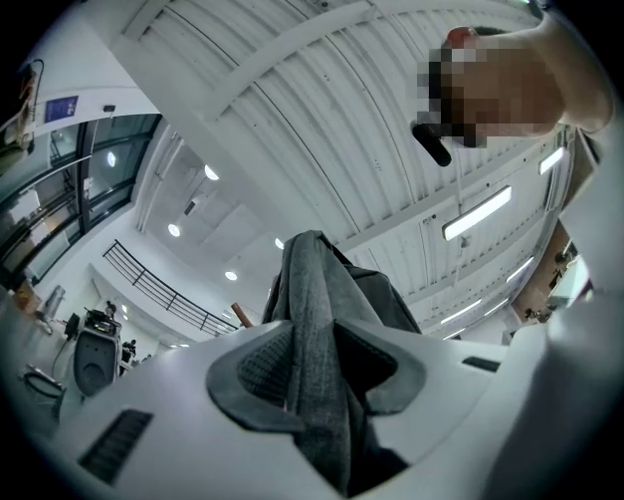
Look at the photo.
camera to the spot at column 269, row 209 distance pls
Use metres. About 1.302 metres.
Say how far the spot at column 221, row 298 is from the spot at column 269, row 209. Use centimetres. About 575.1 centimetres.
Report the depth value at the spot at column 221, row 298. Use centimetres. About 541.6 centimetres.
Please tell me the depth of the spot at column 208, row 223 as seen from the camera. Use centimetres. About 375.9 centimetres.
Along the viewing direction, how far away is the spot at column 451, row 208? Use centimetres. About 144.7 centimetres.
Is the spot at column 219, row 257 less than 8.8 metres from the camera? Yes.
